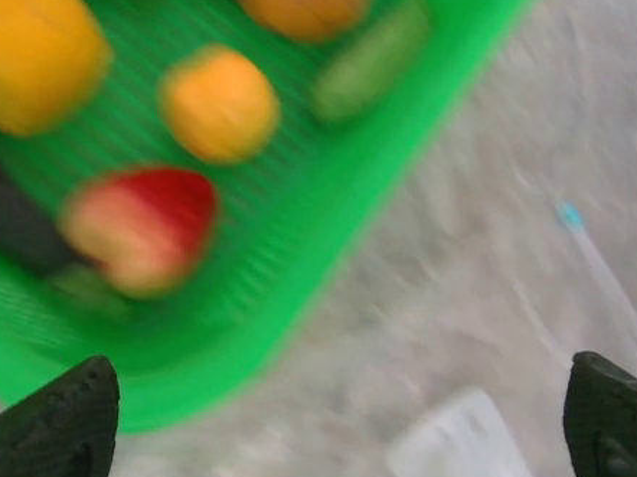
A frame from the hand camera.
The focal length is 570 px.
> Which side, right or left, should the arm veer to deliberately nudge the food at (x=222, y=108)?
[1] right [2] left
2
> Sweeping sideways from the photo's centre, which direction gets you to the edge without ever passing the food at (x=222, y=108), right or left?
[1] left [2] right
2
